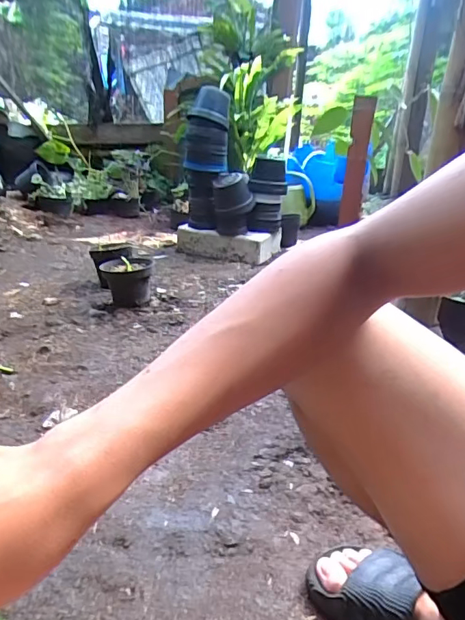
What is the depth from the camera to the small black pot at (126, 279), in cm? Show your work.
Edges: (99, 269), (152, 269)
Physical size parallel to the image plane ~ 14.3 cm
Apparent size = 152 - 99 = 53 px
Focal length ~ 480 px
Distance = focal length * physical size / apparent size = 480 * 14.3 / 53 = 129.5 cm
